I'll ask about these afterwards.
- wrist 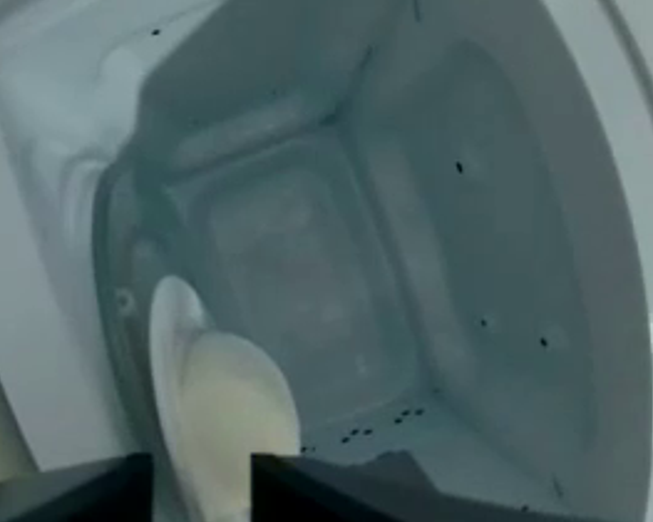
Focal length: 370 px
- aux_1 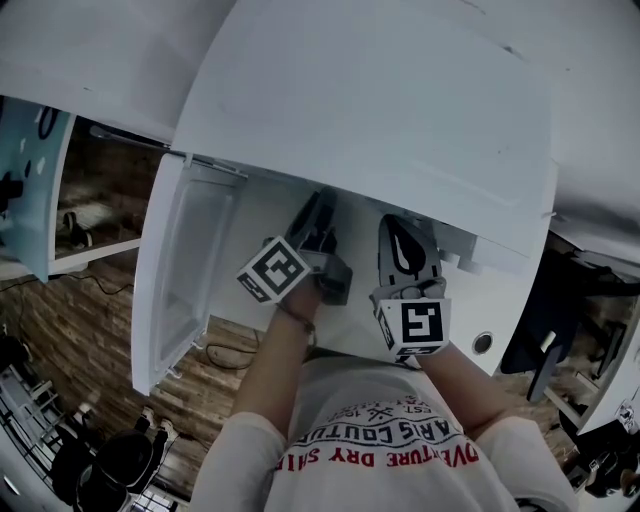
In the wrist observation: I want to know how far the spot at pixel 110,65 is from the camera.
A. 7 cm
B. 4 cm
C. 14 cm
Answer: C
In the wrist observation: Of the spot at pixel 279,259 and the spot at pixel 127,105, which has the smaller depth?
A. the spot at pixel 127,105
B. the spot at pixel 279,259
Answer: A
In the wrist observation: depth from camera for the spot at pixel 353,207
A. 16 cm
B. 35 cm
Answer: B
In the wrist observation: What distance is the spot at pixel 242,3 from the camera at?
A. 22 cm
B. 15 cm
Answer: B
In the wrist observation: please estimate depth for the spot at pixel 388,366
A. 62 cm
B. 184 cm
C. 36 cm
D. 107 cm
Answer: C
